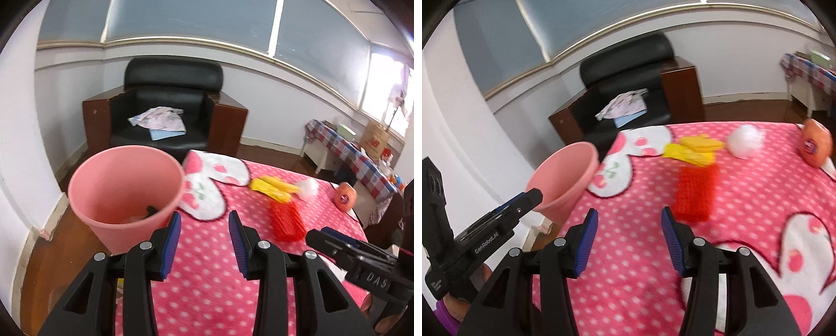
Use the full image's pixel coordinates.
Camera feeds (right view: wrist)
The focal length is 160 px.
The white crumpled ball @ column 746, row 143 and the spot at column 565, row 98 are 172.0 cm apart.
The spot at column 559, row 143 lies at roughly 144.7 cm from the camera.
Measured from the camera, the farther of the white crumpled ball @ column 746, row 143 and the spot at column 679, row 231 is the white crumpled ball @ column 746, row 143.
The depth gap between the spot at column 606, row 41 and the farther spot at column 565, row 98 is 42.8 cm.
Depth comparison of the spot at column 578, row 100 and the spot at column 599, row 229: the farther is the spot at column 578, row 100.
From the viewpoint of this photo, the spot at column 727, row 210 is 18.3 cm away.
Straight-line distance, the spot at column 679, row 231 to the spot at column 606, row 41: 154.2 cm.
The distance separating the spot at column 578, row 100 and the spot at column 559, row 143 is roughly 63.9 cm.
